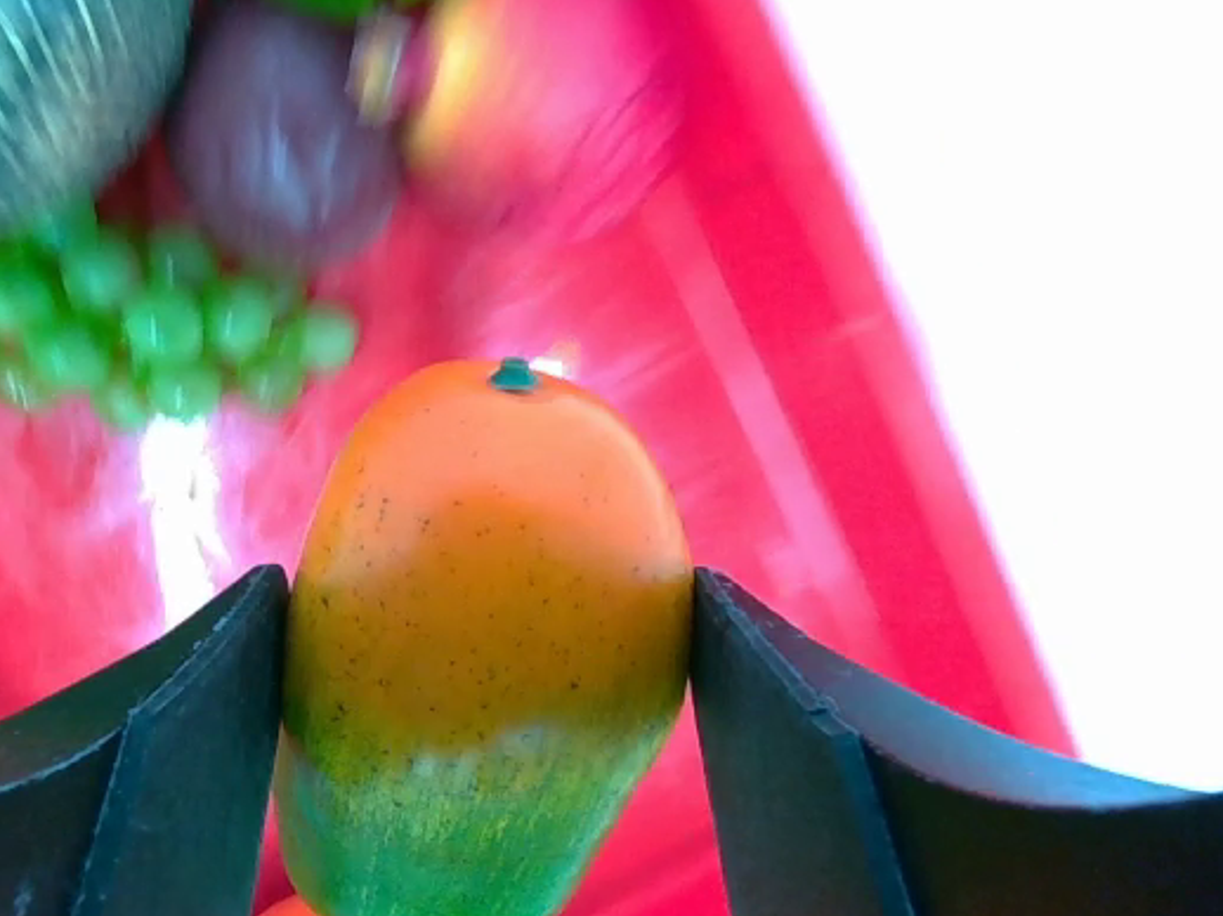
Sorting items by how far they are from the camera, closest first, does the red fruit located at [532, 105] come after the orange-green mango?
yes

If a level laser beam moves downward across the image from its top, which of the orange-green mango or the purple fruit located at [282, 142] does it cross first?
the purple fruit

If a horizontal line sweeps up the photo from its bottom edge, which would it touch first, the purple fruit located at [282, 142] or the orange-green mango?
the orange-green mango

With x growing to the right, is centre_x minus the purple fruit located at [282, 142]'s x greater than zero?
yes

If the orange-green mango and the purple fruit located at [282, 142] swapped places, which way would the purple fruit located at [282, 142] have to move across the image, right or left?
right

